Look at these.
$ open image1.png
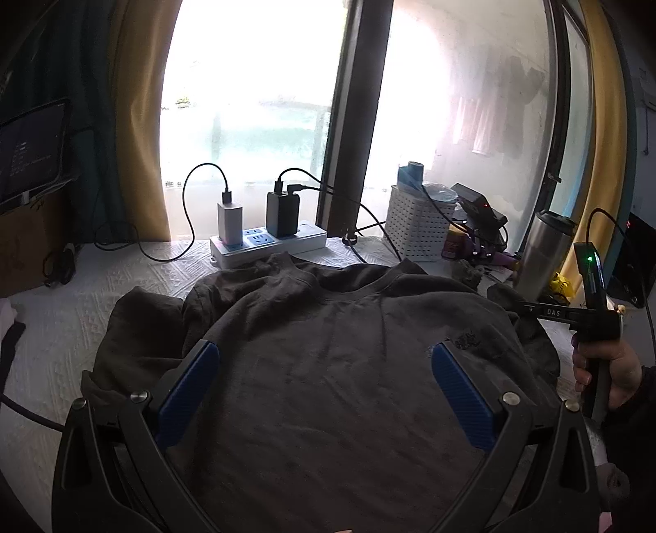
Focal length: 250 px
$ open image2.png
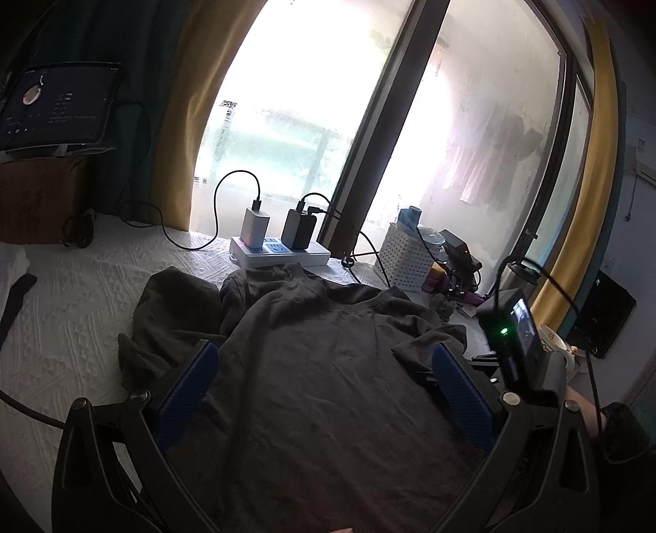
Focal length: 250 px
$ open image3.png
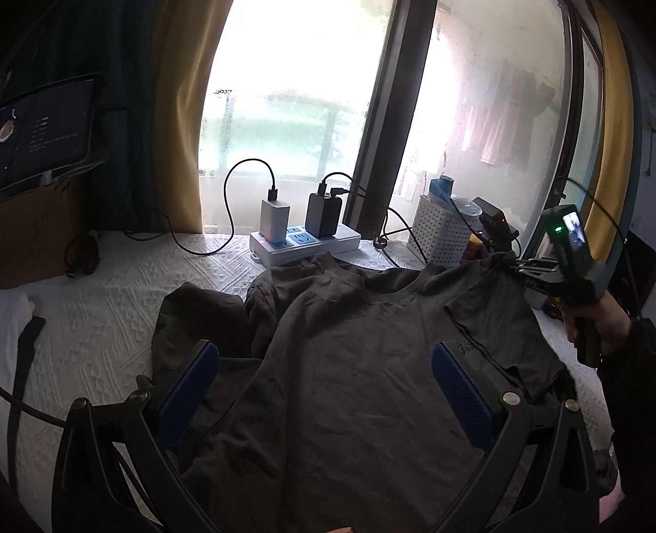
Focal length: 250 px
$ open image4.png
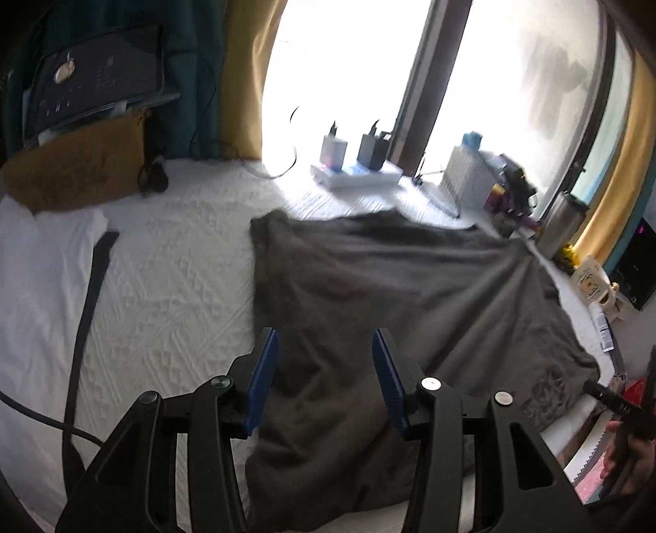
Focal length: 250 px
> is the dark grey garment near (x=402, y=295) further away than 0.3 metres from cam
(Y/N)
N.
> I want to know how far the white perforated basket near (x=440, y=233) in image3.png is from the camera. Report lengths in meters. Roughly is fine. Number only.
0.40
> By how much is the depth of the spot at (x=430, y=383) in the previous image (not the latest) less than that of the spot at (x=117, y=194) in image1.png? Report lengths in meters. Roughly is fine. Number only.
0.07
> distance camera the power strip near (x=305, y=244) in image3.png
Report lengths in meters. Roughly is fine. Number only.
0.37
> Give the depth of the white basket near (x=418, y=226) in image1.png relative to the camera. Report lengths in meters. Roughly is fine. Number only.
0.39
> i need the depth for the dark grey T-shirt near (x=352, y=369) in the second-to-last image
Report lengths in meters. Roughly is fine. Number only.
0.22
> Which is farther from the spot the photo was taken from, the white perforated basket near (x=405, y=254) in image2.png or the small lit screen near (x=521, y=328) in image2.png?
white perforated basket
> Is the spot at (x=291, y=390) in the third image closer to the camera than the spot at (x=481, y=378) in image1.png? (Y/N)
N.
